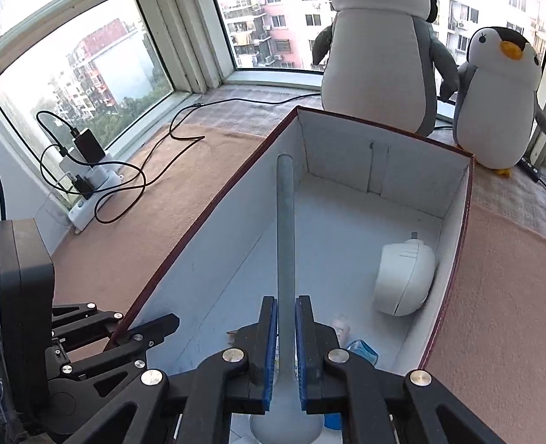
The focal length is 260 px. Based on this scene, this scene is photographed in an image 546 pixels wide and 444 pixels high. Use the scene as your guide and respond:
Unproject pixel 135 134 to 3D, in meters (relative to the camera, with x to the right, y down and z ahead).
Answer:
(-0.298, -0.192, 0.496)

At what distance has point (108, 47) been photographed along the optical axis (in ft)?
1.26

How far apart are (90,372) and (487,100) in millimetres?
472

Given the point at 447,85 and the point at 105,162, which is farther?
the point at 105,162

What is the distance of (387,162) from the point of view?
0.836 ft

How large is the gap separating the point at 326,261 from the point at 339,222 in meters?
0.05

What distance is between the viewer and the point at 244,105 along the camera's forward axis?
1.616 ft

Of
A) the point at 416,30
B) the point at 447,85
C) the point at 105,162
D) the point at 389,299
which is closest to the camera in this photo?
the point at 389,299

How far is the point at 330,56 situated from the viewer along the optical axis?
32.1cm

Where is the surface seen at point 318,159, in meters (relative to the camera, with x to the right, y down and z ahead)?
(0.055, -0.075, 0.310)

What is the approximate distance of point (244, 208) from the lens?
0.818ft

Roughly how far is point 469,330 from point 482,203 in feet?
0.57

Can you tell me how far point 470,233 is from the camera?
24.5 cm

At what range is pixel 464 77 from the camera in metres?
0.24

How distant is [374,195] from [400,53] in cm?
18.8

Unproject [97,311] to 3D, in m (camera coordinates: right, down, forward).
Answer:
(-0.146, 0.071, 0.174)

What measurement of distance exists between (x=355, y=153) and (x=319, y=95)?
0.26 meters

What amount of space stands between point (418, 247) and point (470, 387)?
15.0cm

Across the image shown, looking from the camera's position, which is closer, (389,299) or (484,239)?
(389,299)

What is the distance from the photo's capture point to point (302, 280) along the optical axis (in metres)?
0.26

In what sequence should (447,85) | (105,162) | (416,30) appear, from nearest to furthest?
(416,30), (447,85), (105,162)

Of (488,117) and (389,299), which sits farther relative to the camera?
(488,117)

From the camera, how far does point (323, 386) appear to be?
0.206 ft
